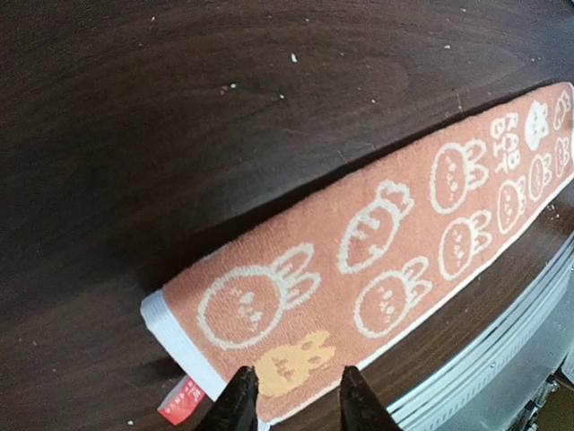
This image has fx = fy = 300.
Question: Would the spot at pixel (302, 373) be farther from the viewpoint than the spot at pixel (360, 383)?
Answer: Yes

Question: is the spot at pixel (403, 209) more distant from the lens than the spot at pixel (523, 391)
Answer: No

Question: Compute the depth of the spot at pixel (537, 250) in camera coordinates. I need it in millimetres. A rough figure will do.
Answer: About 298 mm

